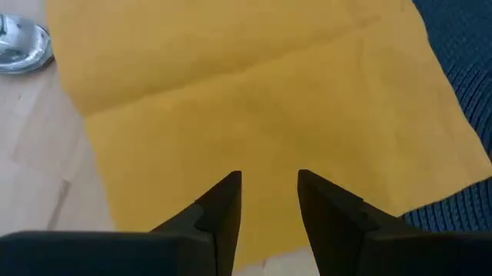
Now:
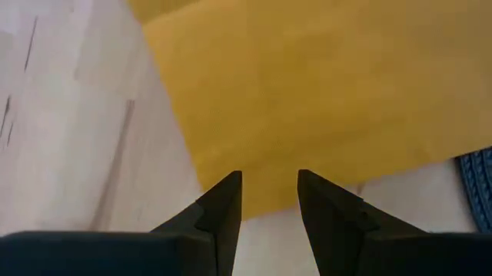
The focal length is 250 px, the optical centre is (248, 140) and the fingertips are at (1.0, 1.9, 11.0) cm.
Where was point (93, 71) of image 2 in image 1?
[32, 153]
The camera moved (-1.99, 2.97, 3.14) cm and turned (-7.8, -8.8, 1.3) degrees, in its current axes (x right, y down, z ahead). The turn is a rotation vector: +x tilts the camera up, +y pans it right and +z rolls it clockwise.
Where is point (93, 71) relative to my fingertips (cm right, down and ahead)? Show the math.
Same point in image 1: (32, 153)
Lens distortion: small
Without the rotation = (32, 153) rotated by (7.8, 8.8, -1.3) degrees = (91, 123)
Parallax in y = 123 − 71 = 52 px
Pixels from centre = 123 − 140 = -17 px
Depth = (focal length × move down − pixels from centre × move ahead) / parallax = (250 × 2.97 − (-17) × 3.14) / 52 = (742.5 − (-53.38)) / 52 = 795.88 / 52 = 15.3 cm
Right of the camera = (x − centre x) × depth / focal length = (93 − 248) × 15.3 / 250 = -9.5 cm
Down from the camera = (y − centre y) × depth / focal length = (71 − 140) × 15.3 / 250 = -4.2 cm
From the fingertips = (right, down, depth) − fingertips = (-9.5, -4.2, 15.3) − (1.0, 1.9, 11.0) = (-10.5, -6.1, 4.3) cm
Would closing now pinch that exact spot? no
